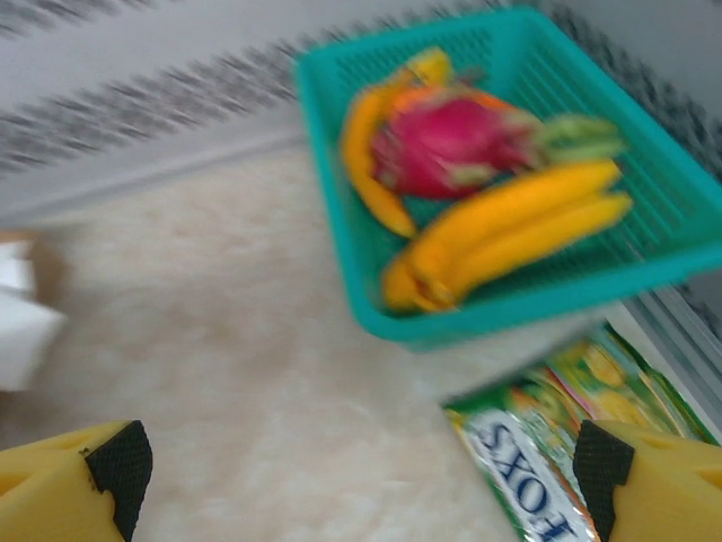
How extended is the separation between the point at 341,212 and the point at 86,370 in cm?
26.9

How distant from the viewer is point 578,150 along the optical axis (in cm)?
36.5

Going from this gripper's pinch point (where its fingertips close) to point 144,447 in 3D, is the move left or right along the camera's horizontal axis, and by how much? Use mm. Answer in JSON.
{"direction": "left", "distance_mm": 46}

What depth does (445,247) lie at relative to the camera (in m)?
0.332

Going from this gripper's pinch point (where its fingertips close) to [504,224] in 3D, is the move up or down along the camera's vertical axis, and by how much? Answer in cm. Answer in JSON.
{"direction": "up", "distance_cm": 7.6}

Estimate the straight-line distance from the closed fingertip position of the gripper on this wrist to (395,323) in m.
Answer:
0.171

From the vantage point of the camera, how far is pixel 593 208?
35.0 cm

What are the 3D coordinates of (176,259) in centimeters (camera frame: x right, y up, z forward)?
(-18.7, 1.7, 44.9)

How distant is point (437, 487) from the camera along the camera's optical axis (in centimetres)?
30.3

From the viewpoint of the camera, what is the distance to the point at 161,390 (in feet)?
1.204

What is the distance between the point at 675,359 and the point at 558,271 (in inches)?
4.45

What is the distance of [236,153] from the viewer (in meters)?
0.548

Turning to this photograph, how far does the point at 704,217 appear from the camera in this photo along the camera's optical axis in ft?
0.965

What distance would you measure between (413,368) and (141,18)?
0.414 m

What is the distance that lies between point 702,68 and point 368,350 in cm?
33.9

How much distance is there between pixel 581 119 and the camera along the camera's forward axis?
14.81 inches

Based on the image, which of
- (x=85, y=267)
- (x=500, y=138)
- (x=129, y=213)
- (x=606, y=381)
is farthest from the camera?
(x=129, y=213)

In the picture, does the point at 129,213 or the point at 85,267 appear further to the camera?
the point at 129,213

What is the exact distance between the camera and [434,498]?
0.300 m

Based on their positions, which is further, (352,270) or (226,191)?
(226,191)

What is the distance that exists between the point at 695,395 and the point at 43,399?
527 millimetres

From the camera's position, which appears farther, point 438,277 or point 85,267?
point 85,267

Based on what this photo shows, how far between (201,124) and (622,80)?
1.467 feet

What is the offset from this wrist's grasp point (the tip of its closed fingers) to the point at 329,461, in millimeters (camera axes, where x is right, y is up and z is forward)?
(-23, -99, 228)

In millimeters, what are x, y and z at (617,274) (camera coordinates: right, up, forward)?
(157, 1, 269)

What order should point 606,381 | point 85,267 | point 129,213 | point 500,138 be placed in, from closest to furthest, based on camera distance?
point 606,381 < point 500,138 < point 85,267 < point 129,213

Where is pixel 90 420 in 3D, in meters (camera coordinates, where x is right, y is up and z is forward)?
(-0.220, -0.118, 0.357)
